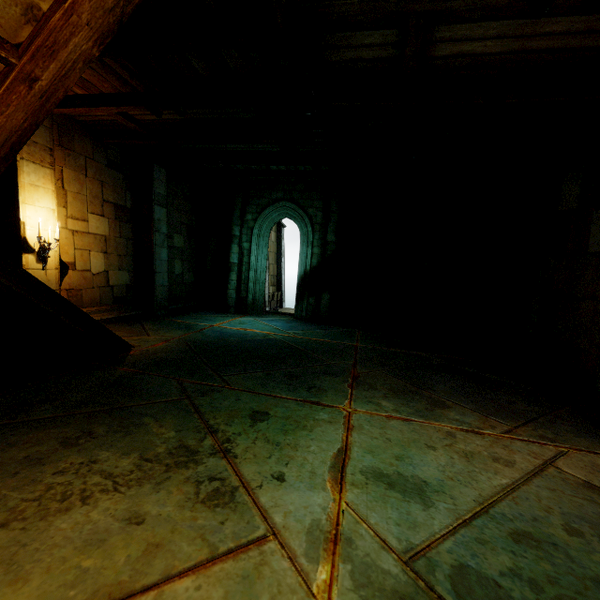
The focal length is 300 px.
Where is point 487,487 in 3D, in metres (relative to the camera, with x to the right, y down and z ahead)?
(1.75, 1.75, 2.80)

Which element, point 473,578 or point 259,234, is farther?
point 259,234

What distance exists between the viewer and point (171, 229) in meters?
11.0

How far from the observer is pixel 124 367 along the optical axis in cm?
498

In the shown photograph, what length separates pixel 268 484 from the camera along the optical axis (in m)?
2.59

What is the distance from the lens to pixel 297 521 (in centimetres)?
223

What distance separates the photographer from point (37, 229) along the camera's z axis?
237 inches

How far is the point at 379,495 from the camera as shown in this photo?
8.43ft

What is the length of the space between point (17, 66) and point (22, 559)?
3.45 m

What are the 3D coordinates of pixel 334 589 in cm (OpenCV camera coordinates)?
(20, 171, 178)

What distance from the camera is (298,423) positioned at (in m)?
3.67

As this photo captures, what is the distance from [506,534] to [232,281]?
1054 centimetres

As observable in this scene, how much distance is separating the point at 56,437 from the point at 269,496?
224 cm

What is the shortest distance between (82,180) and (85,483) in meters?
7.71

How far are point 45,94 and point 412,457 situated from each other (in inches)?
191

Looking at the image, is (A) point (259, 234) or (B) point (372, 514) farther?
(A) point (259, 234)

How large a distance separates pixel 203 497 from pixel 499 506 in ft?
8.13

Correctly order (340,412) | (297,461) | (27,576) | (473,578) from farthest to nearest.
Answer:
(340,412), (297,461), (473,578), (27,576)

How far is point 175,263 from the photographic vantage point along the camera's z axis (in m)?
11.3

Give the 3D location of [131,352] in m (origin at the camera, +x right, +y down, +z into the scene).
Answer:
(-3.28, 1.01, 5.84)

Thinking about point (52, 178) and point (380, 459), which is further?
point (52, 178)

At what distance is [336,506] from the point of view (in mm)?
2402

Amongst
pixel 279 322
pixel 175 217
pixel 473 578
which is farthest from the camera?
pixel 175 217
